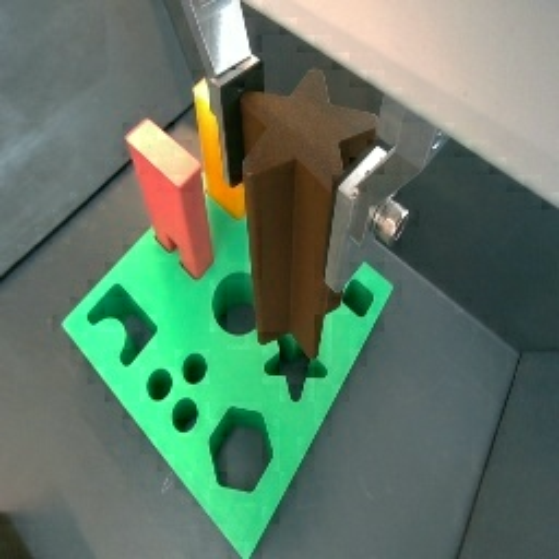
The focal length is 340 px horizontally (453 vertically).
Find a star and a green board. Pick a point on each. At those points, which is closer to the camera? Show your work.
Star: at (298, 147), depth ≈ 13.1 cm
Green board: at (160, 346), depth ≈ 31.1 cm
Comparison: 13.1 < 31.1
Answer: star
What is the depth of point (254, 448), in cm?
32.4
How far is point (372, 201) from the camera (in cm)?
10.7
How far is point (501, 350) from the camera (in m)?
0.376
